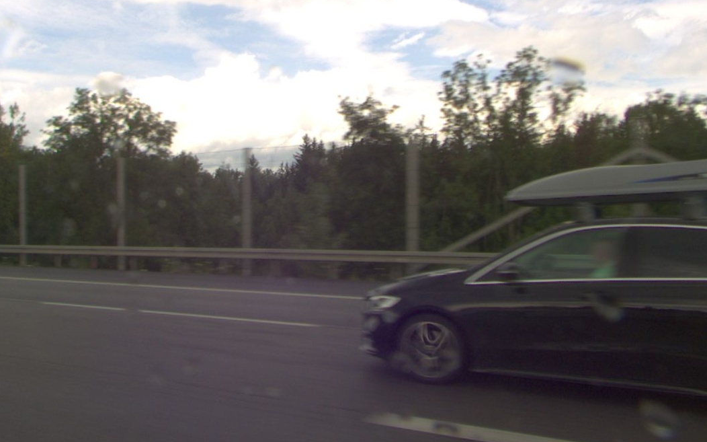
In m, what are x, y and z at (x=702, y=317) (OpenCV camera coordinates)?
(2.63, 0.70, 5.42)

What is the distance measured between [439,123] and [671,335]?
52.6 meters

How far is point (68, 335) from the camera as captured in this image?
861 cm

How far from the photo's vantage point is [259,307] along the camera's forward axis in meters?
12.1

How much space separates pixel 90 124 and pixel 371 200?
27.5 meters

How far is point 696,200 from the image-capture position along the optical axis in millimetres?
6207

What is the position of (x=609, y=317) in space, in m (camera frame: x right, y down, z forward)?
(2.03, 0.74, 5.63)

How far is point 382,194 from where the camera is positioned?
143 feet

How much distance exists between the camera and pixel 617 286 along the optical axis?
227 inches

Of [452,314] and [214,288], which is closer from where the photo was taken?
[452,314]

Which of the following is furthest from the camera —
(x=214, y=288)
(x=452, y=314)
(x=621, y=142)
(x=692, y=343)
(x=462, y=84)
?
(x=621, y=142)

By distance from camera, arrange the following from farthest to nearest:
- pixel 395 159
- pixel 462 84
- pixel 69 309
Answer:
1. pixel 462 84
2. pixel 395 159
3. pixel 69 309

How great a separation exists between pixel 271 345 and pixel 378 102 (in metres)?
39.2

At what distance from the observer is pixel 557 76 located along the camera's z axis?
53193mm

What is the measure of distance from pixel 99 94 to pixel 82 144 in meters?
5.43

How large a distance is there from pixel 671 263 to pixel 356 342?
3.92m

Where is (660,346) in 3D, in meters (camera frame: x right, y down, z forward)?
(2.36, 0.94, 5.51)

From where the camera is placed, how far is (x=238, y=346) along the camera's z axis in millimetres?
8030

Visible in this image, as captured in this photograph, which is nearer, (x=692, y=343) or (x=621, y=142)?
(x=692, y=343)

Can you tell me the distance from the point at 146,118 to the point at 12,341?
54149 millimetres

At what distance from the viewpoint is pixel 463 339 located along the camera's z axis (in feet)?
20.4

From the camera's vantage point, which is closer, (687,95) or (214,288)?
(214,288)

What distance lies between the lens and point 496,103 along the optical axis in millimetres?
59301
